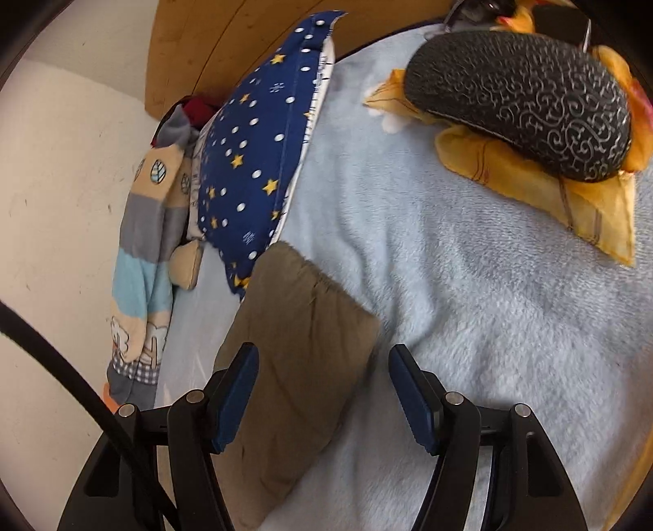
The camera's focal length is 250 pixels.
Please verify whether the lens is less than 7 centimetres from the spot at (416, 219). Yes or no?
no
For the bed at (469, 286) and the point at (298, 355), whose distance to the camera is larger?
the point at (298, 355)
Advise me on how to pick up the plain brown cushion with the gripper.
Pinch a soft edge of the cushion and lift slowly, taking care not to grab the blanket beneath it.
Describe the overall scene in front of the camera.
The view looks down on a surface covered by a soft light blue-grey blanket, with a navy pillow patterned with stars and dots and a plain brown cushion on it. A black textured object with pale swirls sits on a yellow-orange cloth at the upper right, and a patchwork-patterned fabric lies along the left side. Two black gripper fingers reach in from the bottom edge.
How much distance lies between the point at (298, 355) and the bed at (469, 286), point to point, in centimeters?
10 centimetres
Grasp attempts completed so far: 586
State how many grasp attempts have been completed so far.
So far, 586 grasp attempts have been completed.
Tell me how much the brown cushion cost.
Can't tell from the photo.
